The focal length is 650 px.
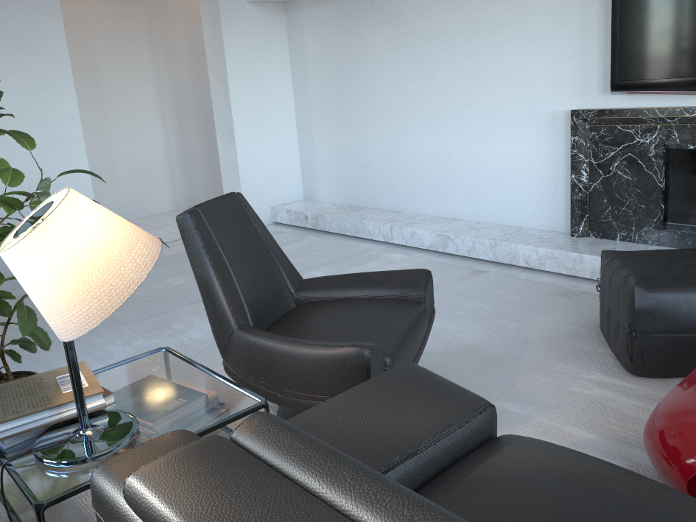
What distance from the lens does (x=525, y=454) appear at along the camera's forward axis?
1.48 metres

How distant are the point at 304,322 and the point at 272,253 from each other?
1.13ft

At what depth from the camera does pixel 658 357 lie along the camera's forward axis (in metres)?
2.48

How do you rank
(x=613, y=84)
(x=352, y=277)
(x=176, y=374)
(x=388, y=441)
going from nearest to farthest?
(x=388, y=441), (x=176, y=374), (x=352, y=277), (x=613, y=84)

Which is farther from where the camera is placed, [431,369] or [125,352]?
[125,352]

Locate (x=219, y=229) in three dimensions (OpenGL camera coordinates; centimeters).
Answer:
(-46, 11, -234)

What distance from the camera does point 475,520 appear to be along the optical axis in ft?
4.24

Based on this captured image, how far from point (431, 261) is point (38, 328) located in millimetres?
2572

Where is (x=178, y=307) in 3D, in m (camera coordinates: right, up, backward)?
(-0.97, -0.27, -3.74)

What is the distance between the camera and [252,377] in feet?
7.02

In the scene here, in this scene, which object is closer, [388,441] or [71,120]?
[388,441]

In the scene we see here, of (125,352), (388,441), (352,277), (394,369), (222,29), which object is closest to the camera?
(388,441)

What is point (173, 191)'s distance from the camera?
6904mm

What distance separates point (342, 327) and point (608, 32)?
2485 mm

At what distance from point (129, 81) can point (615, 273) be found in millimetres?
5274

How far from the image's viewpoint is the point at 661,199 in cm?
360

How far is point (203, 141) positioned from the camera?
23.1 feet

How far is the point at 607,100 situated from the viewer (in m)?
3.72

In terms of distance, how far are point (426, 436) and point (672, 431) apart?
2.33ft

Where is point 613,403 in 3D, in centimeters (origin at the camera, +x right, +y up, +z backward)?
(95, -51, -236)

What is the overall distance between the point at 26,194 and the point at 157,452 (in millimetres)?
1420

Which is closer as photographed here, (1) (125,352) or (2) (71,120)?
(1) (125,352)

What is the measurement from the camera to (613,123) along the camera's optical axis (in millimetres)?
3680
